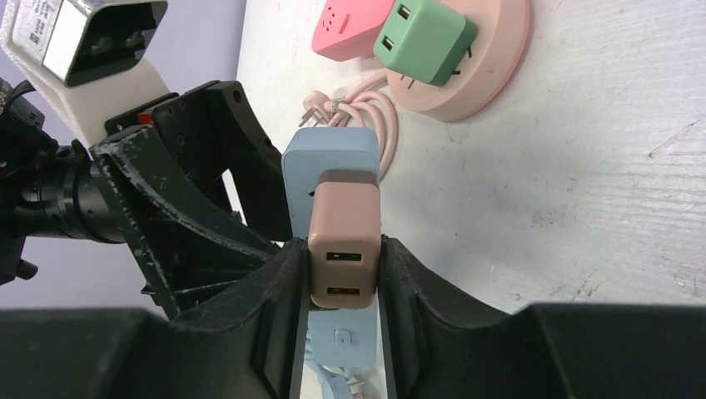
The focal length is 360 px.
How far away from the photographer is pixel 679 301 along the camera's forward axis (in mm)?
147

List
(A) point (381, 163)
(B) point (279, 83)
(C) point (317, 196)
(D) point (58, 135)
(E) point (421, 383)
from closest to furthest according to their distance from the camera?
1. (E) point (421, 383)
2. (C) point (317, 196)
3. (A) point (381, 163)
4. (B) point (279, 83)
5. (D) point (58, 135)

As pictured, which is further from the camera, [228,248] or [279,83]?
[279,83]

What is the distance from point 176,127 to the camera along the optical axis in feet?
0.59

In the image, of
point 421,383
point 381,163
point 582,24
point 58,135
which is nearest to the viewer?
point 421,383

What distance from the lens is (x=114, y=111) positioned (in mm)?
168

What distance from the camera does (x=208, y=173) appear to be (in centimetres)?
20.3

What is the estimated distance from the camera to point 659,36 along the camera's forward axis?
16.2cm

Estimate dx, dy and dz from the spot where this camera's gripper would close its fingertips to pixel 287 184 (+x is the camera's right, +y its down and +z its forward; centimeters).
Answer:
(-2.6, -2.5, 1.8)

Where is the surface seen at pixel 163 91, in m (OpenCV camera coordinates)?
(-0.099, -0.057, 0.191)

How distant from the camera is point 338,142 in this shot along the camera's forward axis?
0.16 m

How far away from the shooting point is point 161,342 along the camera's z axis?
0.04m

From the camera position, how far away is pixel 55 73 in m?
0.15

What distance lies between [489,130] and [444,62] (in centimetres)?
5.3

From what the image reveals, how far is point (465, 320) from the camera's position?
0.06 meters

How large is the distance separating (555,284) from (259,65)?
1.935 ft

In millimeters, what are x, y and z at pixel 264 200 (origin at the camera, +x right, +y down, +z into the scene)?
(-52, 1, 220)

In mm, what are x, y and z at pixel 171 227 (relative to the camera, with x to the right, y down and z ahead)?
(-81, 13, 163)

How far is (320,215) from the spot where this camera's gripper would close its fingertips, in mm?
23

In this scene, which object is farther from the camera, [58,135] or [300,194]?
[58,135]

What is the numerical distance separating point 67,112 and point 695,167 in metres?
0.27

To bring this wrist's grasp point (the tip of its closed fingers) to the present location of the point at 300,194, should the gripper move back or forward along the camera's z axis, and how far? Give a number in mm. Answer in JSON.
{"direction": "forward", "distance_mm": 19}

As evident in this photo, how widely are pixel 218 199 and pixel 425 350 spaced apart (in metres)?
0.18

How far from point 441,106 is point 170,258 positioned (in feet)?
0.58

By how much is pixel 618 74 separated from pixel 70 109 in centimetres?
25.2

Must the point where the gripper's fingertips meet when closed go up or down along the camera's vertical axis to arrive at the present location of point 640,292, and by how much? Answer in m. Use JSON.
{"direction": "down", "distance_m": 0.023}

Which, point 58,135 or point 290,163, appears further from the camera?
point 58,135
